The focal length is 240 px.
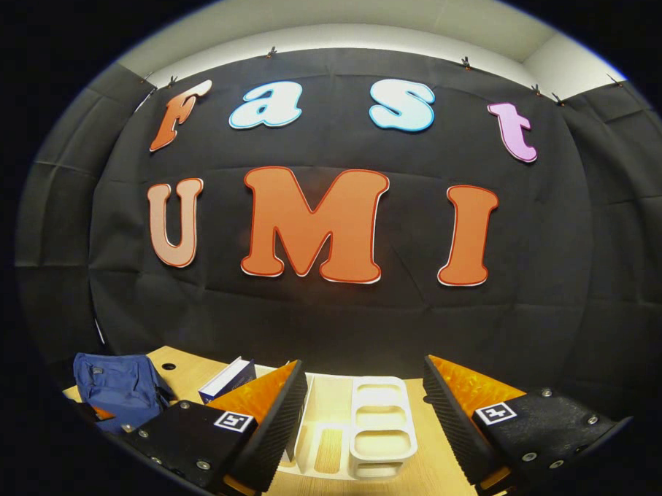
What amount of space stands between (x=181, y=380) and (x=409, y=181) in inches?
37.23

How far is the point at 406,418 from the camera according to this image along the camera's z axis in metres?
0.280

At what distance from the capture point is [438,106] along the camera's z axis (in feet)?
1.710

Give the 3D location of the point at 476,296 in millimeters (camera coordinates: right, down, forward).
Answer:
(406, 153, 556)

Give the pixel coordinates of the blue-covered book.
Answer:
[228, 378]

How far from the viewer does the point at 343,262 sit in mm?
579

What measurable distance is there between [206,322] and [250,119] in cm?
72.7

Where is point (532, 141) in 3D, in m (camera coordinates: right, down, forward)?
(0.669, -0.436, 0.496)

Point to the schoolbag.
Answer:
[117,387]

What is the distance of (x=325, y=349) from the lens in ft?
2.064

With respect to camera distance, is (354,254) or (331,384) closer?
(331,384)

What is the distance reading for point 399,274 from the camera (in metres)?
0.572

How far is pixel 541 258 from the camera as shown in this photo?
1.711 ft

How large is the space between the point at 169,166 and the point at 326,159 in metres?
0.545

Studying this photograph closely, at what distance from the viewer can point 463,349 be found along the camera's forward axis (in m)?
0.574

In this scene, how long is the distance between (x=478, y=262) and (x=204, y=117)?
0.999 metres

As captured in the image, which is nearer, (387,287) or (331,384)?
(331,384)

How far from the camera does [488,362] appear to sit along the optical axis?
1.850ft

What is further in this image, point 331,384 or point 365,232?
point 365,232

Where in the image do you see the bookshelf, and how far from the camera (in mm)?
(361,427), 272 mm
